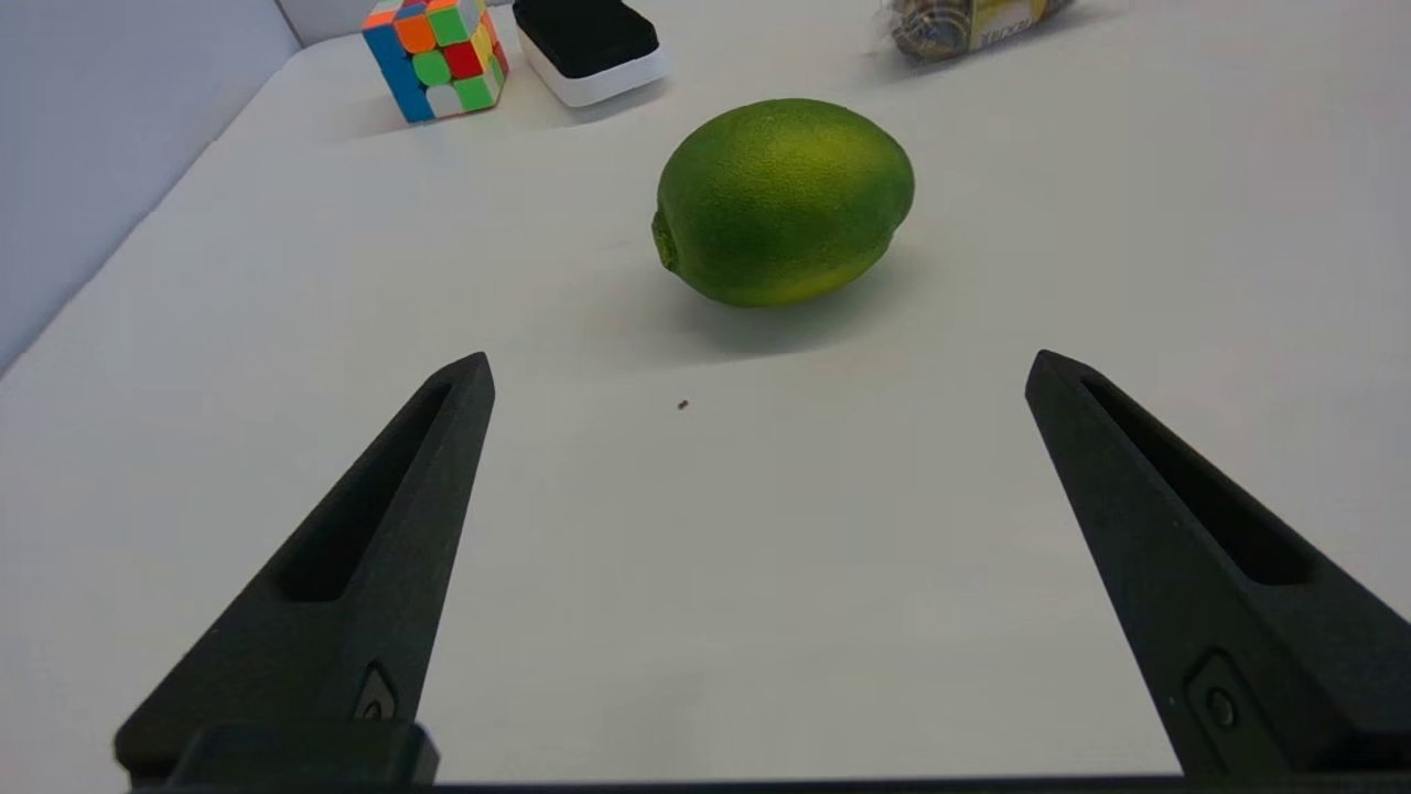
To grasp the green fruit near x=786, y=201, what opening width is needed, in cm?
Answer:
8.4 centimetres
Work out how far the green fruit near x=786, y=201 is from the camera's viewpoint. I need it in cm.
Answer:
21.5 centimetres
